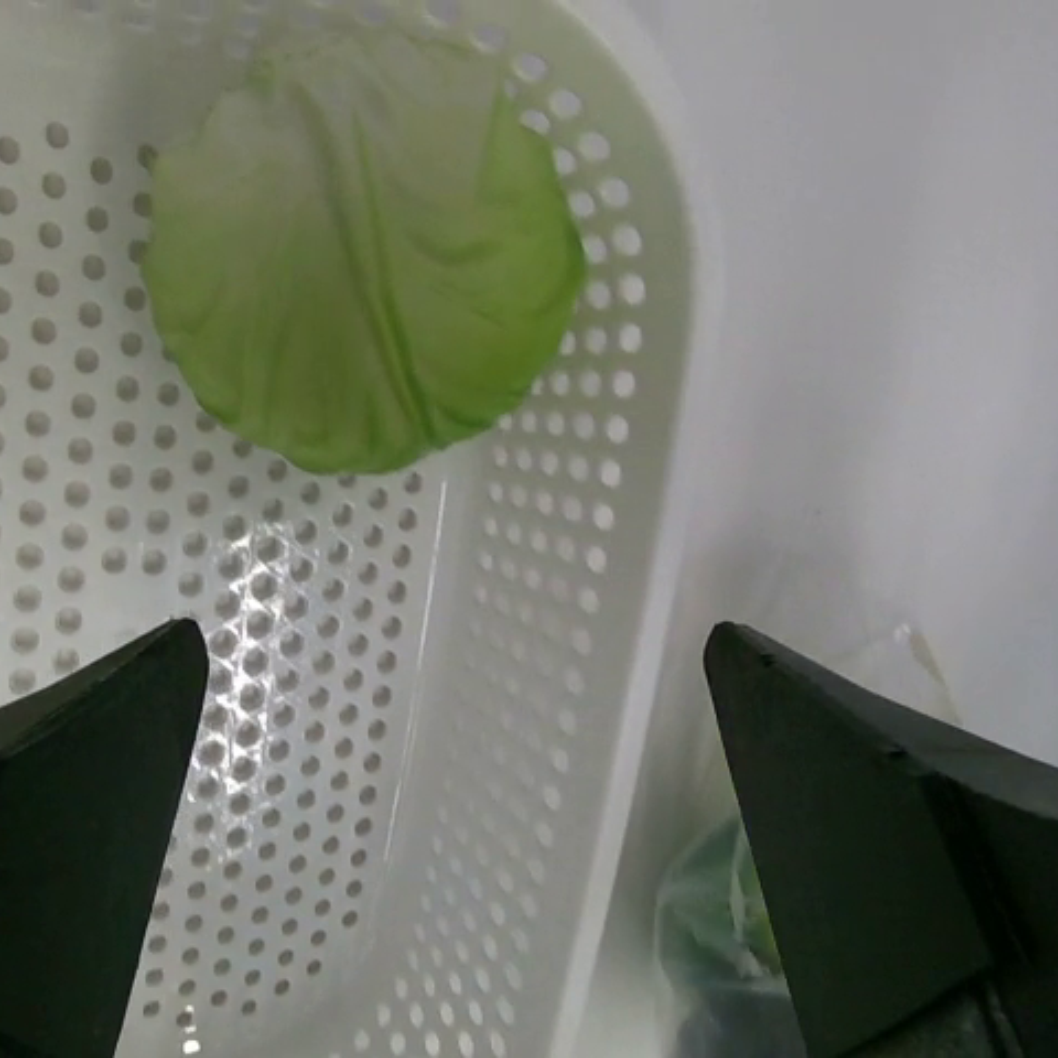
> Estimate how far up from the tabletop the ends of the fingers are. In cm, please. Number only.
13
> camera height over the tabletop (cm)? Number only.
25
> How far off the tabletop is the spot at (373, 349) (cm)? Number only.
9
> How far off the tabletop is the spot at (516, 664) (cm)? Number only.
4
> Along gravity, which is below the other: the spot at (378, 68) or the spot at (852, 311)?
spot at (852, 311)
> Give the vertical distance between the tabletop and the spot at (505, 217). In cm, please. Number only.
9
